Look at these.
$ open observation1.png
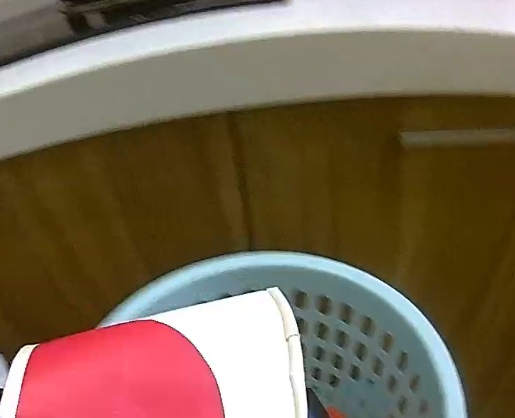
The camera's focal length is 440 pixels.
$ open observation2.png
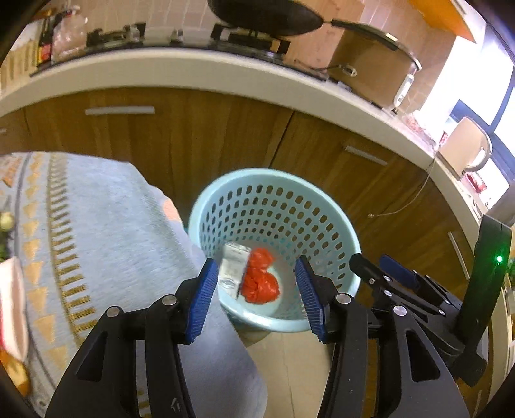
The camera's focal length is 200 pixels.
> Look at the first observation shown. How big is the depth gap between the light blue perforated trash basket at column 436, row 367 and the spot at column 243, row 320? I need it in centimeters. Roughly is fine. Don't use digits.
Fourteen centimetres.
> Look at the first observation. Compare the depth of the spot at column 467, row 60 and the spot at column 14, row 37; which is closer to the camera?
The spot at column 467, row 60.
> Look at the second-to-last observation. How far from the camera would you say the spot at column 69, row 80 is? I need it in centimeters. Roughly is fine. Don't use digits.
Twenty-seven centimetres.
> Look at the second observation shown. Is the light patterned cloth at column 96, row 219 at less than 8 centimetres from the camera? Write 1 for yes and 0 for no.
0
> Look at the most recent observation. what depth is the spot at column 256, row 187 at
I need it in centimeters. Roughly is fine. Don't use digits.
Thirty-six centimetres.
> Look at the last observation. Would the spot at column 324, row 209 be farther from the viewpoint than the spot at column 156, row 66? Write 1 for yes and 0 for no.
1
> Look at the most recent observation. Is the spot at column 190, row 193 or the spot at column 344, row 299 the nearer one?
The spot at column 344, row 299.
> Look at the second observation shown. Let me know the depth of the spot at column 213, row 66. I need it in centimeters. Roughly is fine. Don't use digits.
Twenty-one centimetres.
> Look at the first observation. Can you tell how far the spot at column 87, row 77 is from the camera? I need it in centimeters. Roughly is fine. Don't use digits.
Twenty-seven centimetres.
